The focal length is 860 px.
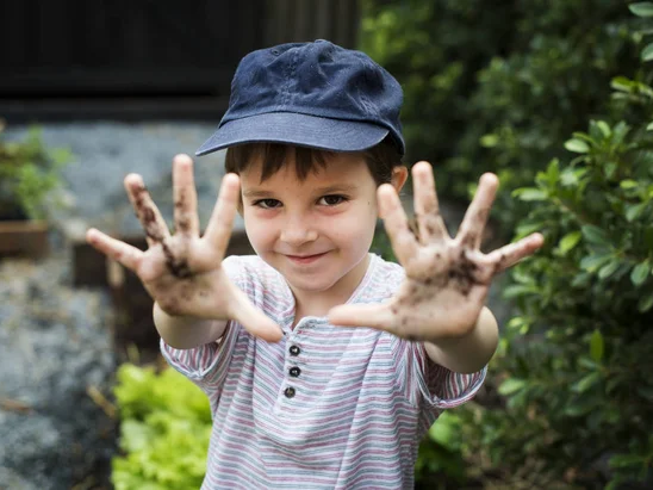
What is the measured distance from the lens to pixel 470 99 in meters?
4.81

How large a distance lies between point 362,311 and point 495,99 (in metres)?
2.46

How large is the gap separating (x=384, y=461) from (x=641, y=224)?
2.95 ft

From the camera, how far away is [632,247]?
2.12 m

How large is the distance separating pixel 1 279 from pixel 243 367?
291 centimetres

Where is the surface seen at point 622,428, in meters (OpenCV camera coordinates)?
(0.86, 0.53, 2.51)

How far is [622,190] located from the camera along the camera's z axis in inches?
91.2

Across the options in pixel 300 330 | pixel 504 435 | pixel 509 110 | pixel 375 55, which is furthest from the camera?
pixel 375 55

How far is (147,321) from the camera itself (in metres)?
3.99

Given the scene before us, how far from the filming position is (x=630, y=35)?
2737mm

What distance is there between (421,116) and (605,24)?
80.3 inches

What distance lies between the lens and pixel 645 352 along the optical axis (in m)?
2.31

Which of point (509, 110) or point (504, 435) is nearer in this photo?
point (504, 435)

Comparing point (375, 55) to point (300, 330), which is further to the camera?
point (375, 55)

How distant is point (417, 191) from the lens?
140 centimetres

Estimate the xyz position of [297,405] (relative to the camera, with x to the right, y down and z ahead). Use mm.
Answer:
(-59, 325, 1733)

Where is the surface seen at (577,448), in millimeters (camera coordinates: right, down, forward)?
(789, 641, 2710)

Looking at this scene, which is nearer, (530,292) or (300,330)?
(300,330)

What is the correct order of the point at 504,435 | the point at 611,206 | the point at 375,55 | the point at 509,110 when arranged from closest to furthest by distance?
the point at 611,206, the point at 504,435, the point at 509,110, the point at 375,55

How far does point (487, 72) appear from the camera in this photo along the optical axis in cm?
379

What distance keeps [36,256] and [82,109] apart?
2243 millimetres

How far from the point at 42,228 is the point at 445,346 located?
137 inches

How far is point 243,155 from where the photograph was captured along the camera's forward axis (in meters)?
1.66
